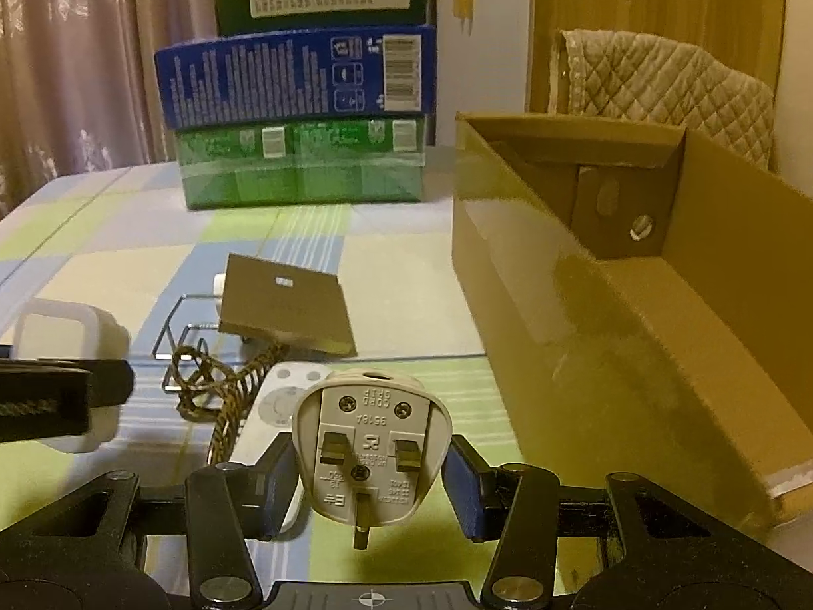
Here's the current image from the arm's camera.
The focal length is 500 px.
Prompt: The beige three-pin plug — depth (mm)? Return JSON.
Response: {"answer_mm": 135}

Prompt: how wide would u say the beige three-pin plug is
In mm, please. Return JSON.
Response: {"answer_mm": 45}

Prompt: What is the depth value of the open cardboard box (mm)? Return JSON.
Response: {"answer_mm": 353}

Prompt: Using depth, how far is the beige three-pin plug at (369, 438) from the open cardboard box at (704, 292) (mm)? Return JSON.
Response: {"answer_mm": 362}

